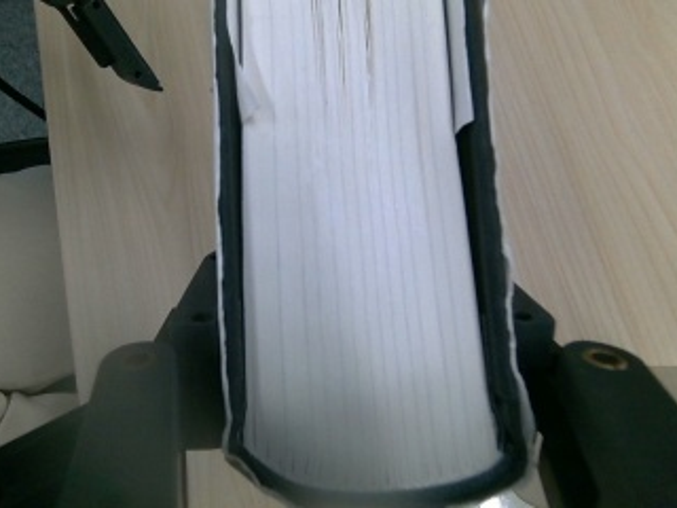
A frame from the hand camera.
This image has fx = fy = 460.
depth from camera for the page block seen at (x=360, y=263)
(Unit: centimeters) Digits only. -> 7.5
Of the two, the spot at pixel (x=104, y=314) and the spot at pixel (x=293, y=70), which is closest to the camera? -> spot at pixel (x=293, y=70)
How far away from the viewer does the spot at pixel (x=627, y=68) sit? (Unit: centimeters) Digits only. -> 32.2
